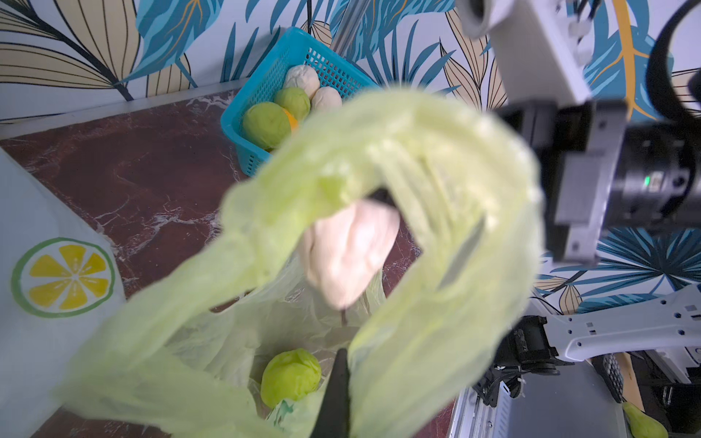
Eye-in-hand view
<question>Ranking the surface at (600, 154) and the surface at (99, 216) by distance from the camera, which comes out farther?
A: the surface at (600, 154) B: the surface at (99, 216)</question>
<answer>B</answer>
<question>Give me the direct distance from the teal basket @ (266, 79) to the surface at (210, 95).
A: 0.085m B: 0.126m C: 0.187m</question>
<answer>B</answer>
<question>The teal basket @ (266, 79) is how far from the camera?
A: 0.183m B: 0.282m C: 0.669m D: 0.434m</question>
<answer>D</answer>
